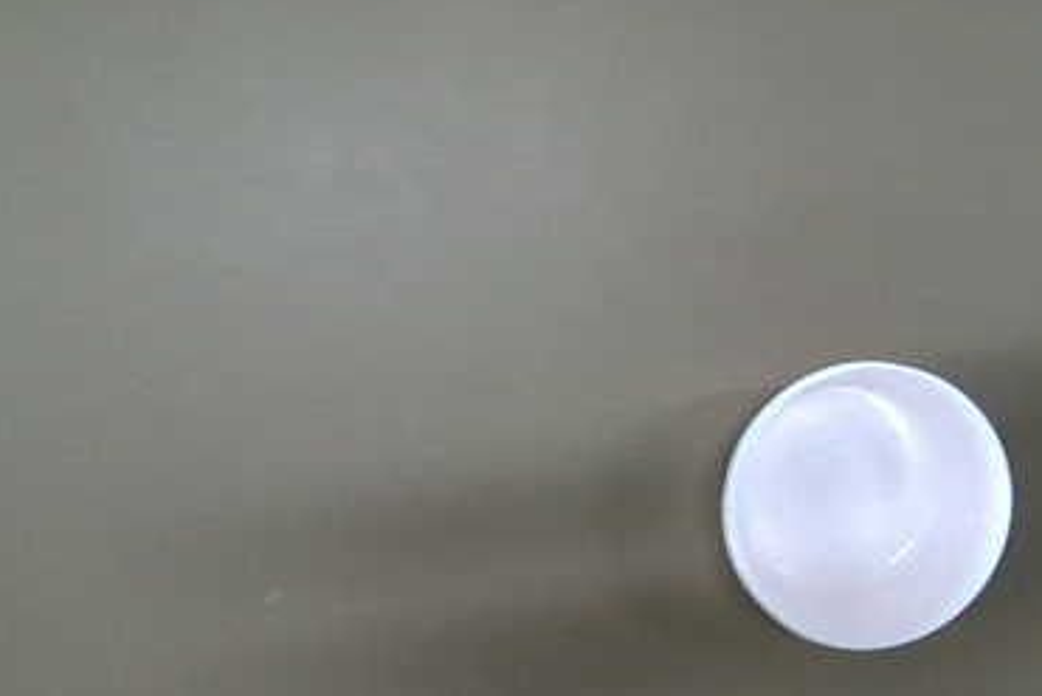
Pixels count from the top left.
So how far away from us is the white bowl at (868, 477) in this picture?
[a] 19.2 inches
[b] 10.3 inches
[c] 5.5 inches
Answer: [a]
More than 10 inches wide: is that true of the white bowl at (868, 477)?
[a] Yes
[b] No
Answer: [b]
